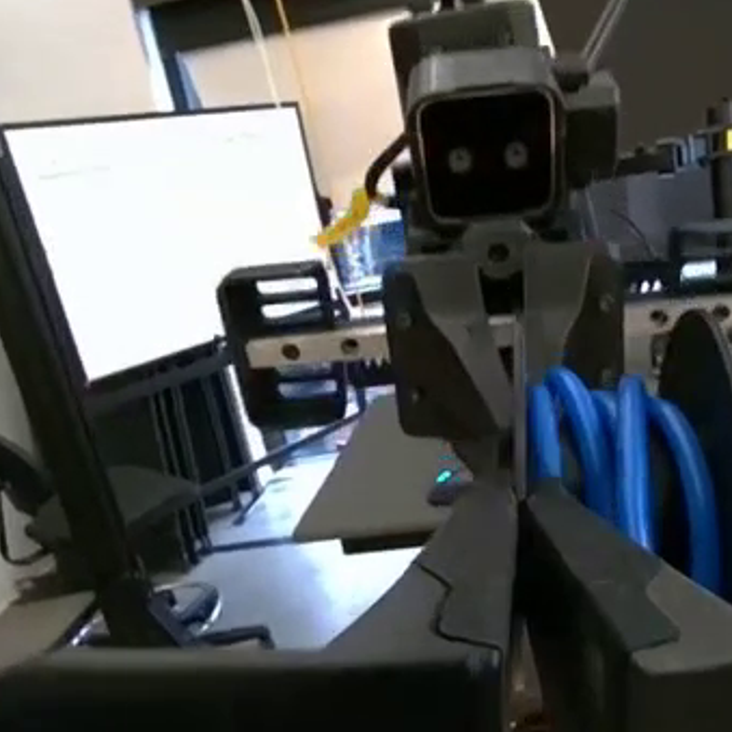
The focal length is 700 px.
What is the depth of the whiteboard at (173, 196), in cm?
275.5
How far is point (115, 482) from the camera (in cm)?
224.8
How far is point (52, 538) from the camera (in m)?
1.941
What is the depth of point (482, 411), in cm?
18.1
